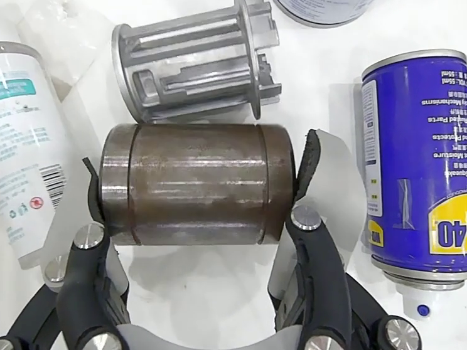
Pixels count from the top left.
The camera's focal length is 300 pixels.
Is the horizontal gap from the small white bottle at column 9, row 101 to the left edge bigger than half the image width?
Answer: no
Which way does the dull metal cylinder at column 173, row 184 slide in the picture if it's pulled away from the small white bottle at column 9, row 101, right or left?
Answer: right
